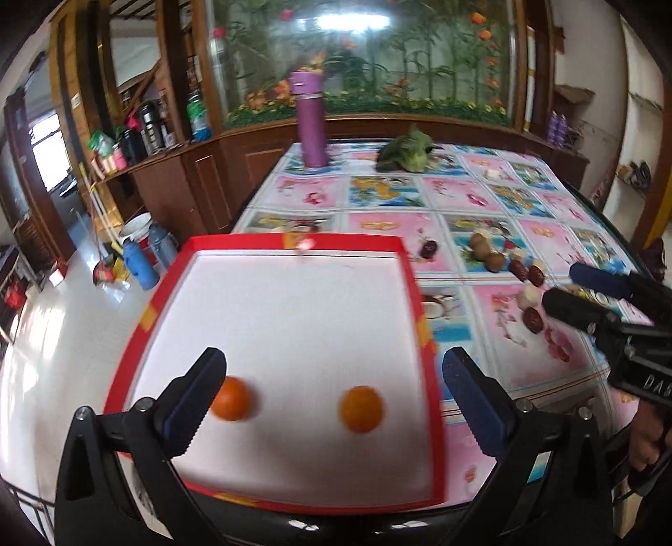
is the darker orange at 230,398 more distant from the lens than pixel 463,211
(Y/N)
N

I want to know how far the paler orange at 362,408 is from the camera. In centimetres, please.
Roughly 14.8 cm from the viewpoint.

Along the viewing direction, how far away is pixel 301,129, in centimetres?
The depth is 48.7 cm.

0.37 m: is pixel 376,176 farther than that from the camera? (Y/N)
Y

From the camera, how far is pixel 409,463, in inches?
Roughly 5.4 in from the viewpoint.

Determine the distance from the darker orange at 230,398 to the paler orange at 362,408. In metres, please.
approx 0.088 m

